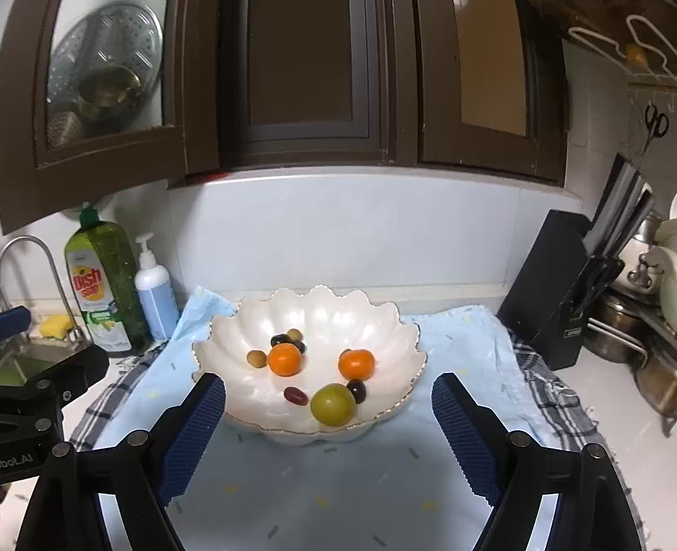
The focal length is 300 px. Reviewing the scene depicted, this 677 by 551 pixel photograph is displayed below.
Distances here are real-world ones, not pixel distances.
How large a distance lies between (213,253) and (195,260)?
0.119 ft

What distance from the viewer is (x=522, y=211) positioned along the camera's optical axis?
469mm

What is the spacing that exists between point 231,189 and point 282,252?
0.421 ft

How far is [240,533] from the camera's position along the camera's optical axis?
7.33 inches

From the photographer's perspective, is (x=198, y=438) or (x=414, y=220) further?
(x=414, y=220)

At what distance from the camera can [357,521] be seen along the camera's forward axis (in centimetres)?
20.6

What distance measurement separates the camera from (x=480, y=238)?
48.6 cm

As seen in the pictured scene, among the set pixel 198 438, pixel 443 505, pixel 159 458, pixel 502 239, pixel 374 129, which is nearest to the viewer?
pixel 159 458

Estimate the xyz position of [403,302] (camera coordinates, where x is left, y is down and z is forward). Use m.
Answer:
(-0.111, 0.046, 0.509)

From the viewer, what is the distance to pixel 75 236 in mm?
325

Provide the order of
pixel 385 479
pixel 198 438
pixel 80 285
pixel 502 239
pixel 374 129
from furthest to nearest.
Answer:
pixel 374 129, pixel 502 239, pixel 80 285, pixel 385 479, pixel 198 438

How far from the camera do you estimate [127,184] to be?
0.303 metres

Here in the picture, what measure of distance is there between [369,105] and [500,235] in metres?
0.344

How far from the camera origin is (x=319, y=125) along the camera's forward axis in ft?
1.751

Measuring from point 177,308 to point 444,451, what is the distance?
475 millimetres

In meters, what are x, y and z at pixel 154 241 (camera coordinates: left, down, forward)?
(0.312, -0.062, 0.444)

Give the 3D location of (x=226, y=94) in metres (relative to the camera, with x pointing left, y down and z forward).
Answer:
(0.214, -0.355, 0.484)

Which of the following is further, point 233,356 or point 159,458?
point 233,356

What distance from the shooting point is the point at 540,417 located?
29.5 cm

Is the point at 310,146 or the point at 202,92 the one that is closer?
the point at 202,92

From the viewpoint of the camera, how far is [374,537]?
18.8cm

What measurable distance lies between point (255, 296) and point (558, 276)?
480 millimetres

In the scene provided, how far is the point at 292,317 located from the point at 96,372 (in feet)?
1.193
